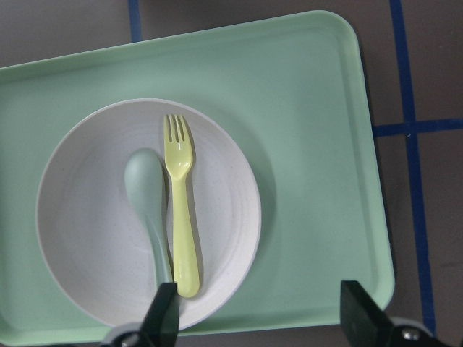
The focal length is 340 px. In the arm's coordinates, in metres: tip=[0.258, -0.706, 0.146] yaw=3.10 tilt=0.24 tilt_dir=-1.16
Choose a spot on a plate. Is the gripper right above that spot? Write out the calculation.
Plate: pixel (87, 217)
Going straight down, the gripper lands at: (265, 257)
Offset right in the picture ≈ -0.163 m
Offset up in the picture ≈ 0.038 m
Picture right, in the arm's axes = (cos(yaw), sin(yaw)) = (cos(3.10), sin(3.10)) = (-0.999, 0.042)
Picture up, in the arm's axes = (-sin(yaw), cos(yaw)) = (-0.042, -0.999)
Move = offset right × picture right + offset up × picture up = -0.163 × (-0.999, 0.042) + 0.038 × (-0.042, -0.999) = (0.161, -0.045) m
Goal = tip + move = (0.258, -0.706) + (0.161, -0.045) = (0.419, -0.751) m
Length of the move = √(0.161² + (-0.045)²) = 0.167 m
Lined up (within 0.02 m)? 0.167 ≥ 0.02, so no
